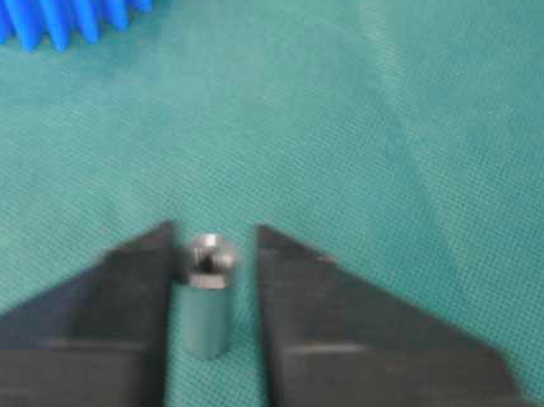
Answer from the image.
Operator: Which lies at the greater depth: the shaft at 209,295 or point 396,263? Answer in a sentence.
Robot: Depth comparison of the shaft at 209,295 and point 396,263: the farther is point 396,263.
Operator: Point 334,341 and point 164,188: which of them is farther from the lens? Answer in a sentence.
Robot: Between point 334,341 and point 164,188, the more distant from the lens is point 164,188.
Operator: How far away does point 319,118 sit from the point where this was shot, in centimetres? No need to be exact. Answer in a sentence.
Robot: Point 319,118 lies at roughly 23 cm from the camera.
